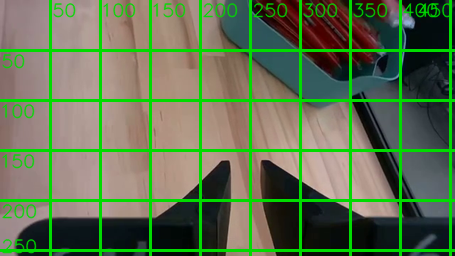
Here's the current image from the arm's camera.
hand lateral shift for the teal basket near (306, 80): right: 111 millimetres
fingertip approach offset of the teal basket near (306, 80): 259 millimetres
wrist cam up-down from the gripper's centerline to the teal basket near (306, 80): up: 2 millimetres
